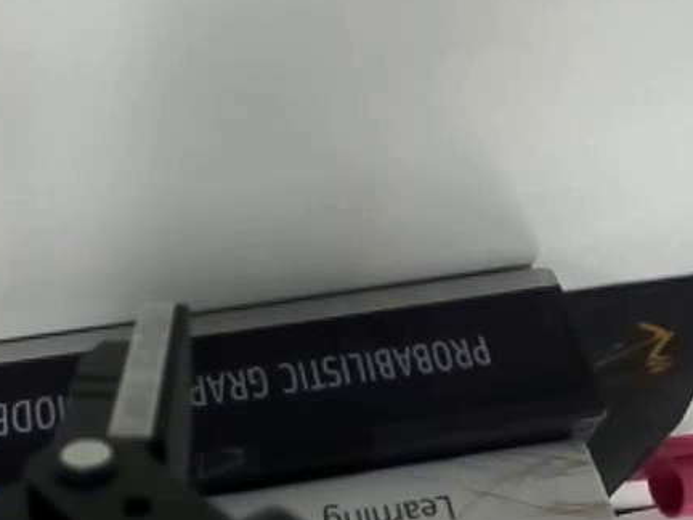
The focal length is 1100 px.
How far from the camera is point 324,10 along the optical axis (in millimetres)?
221

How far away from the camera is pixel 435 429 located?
0.30 m

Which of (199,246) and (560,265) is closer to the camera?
(199,246)

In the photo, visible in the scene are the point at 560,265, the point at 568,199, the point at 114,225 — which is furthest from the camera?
the point at 560,265

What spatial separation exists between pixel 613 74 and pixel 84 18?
0.13 metres

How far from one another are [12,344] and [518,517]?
0.473 feet

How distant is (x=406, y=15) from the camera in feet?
0.75

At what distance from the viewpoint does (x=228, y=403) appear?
293mm

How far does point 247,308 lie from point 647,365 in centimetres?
17.0

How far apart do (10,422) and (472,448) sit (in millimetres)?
123

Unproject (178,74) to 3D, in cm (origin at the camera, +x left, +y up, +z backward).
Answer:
(3.5, 3.9, -22.7)

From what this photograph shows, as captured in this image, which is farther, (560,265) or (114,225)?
(560,265)

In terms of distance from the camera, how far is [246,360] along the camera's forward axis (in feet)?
0.98

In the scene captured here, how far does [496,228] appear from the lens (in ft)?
1.02

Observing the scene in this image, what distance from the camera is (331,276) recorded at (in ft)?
1.02

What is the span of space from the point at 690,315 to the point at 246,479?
0.583ft

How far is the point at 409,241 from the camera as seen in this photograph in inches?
12.02

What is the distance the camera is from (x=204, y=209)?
0.27 m

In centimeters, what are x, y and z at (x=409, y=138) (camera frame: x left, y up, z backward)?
(-1.5, 2.9, -26.5)

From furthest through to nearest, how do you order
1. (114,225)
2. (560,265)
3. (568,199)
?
(560,265) → (568,199) → (114,225)

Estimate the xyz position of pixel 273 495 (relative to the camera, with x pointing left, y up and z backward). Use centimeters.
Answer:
(2.0, -6.2, -29.2)

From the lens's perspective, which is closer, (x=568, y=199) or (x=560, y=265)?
(x=568, y=199)
